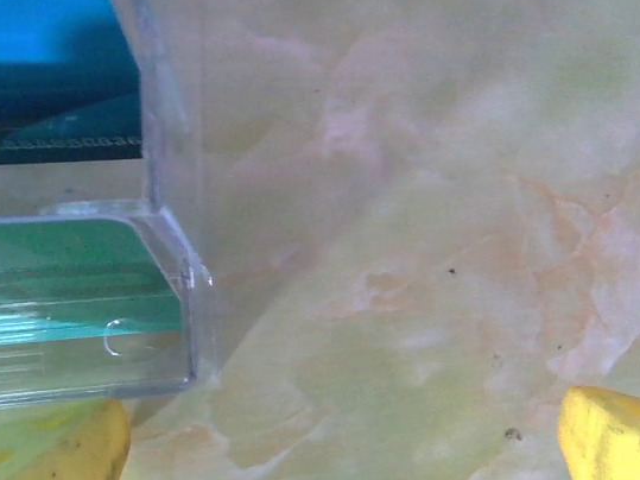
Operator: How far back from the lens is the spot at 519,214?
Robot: Somewhere near 11.4 cm.
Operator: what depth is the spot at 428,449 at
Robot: Looks like 10.7 cm.
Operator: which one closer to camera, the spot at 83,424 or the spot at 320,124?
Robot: The spot at 83,424 is nearer the lens.
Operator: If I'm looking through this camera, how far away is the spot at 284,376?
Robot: Roughly 10.4 cm from the viewpoint.
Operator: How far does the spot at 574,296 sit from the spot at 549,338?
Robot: Roughly 1.3 cm in a straight line.
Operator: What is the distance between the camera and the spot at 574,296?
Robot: Looks like 11.5 cm.
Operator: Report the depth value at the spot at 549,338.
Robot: Estimated at 11.3 cm.
